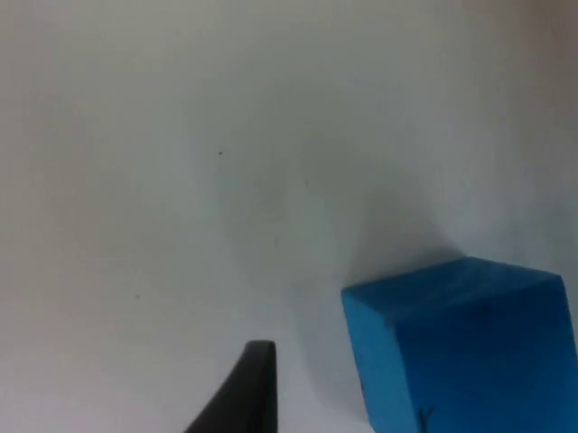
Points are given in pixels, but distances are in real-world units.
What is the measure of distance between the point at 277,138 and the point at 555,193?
0.102 meters

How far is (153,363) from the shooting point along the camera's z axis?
0.176 m

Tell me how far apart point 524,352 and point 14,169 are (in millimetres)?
153

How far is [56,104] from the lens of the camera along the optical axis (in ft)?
0.551

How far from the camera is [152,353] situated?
0.576ft

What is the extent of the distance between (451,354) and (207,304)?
77 millimetres

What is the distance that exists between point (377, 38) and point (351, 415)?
127 millimetres

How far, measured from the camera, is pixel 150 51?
17.3 cm

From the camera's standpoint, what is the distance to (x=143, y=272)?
174mm

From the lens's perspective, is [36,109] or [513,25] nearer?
[36,109]

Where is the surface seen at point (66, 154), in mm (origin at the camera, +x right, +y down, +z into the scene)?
(-68, -22, 169)

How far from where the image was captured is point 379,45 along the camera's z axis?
7.32 inches

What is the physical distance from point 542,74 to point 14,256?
7.27 inches

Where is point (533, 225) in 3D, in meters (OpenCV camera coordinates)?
(0.086, 0.000, 0.199)

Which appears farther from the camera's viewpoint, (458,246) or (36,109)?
(458,246)

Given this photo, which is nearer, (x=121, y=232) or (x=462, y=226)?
(x=121, y=232)

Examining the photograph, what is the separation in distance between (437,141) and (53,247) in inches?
5.08

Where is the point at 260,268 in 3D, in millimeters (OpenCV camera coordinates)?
(-10, 14, 181)

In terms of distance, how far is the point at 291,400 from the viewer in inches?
7.26

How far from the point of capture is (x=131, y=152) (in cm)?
17.2

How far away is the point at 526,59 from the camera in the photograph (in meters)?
0.196
